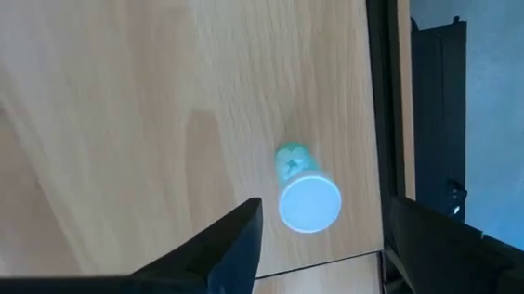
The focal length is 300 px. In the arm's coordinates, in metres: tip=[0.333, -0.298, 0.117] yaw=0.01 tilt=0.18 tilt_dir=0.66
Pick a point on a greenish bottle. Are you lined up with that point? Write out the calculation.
Greenish bottle: at (307, 194)
Where the gripper would land: (317, 199)
Offset right in the image ≈ -0.004 m
Offset up in the image ≈ 0.003 m
Image right, in the arm's axes = (cos(yaw), sin(yaw)) = (cos(0.01), sin(0.01)) = (1.000, 0.010)
Image up, in the arm's axes = (-sin(yaw), cos(yaw)) = (-0.010, 1.000)
Move = offset right × image right + offset up × image up = -0.004 × (1.000, 0.010) + 0.003 × (-0.010, 1.000) = (-0.004, 0.003) m
New position = tip + move = (0.333, -0.298) + (-0.004, 0.003) = (0.329, -0.295) m
Length of the move = √((-0.004)² + 0.003²) = 0.005 m
Lined up (within 0.02 m)? 0.005 < 0.02, so yes
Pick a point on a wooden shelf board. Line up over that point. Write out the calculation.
Wooden shelf board: at (139, 108)
Where the gripper would land: (317, 199)
Offset right in the image ≈ -0.085 m
Offset up in the image ≈ 0.034 m
Image right, in the arm's axes = (cos(yaw), sin(yaw)) = (cos(0.01), sin(0.01)) = (1.000, 0.010)
Image up, in the arm's axes = (-sin(yaw), cos(yaw)) = (-0.010, 1.000)
Move = offset right × image right + offset up × image up = -0.085 × (1.000, 0.010) + 0.034 × (-0.010, 1.000) = (-0.085, 0.033) m
New position = tip + move = (0.333, -0.298) + (-0.085, 0.033) = (0.248, -0.265) m
Length of the move = √((-0.085)² + 0.033²) = 0.091 m
Already lined up (within 0.02 m)? 0.091 ≥ 0.02, so no
